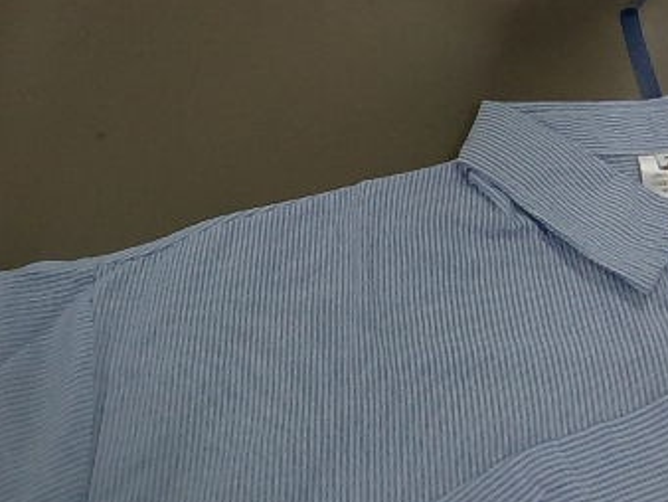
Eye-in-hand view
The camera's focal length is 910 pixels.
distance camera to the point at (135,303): 0.399 metres
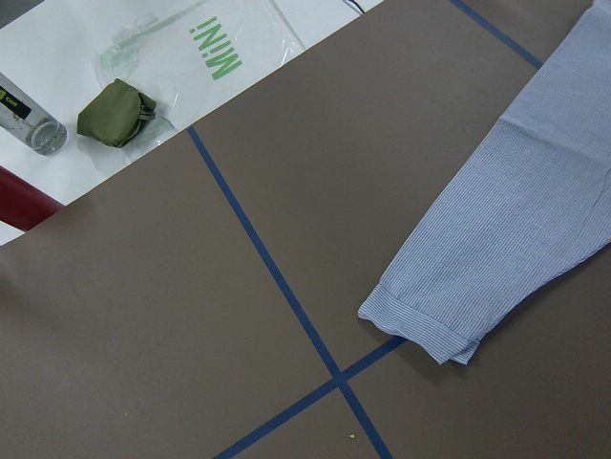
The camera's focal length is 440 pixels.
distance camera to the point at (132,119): 0.741 metres
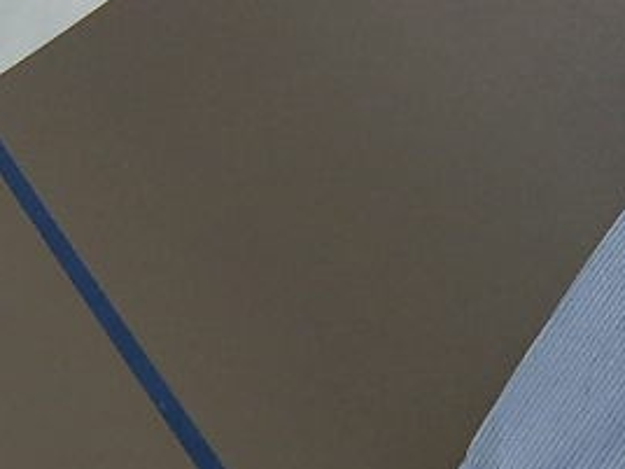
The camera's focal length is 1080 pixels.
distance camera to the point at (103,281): 0.527 metres
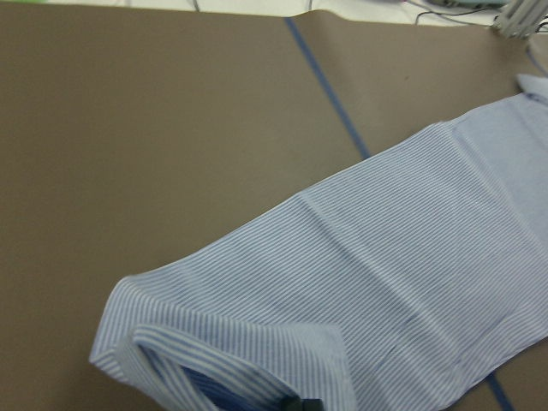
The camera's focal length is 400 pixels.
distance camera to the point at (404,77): 0.505 metres
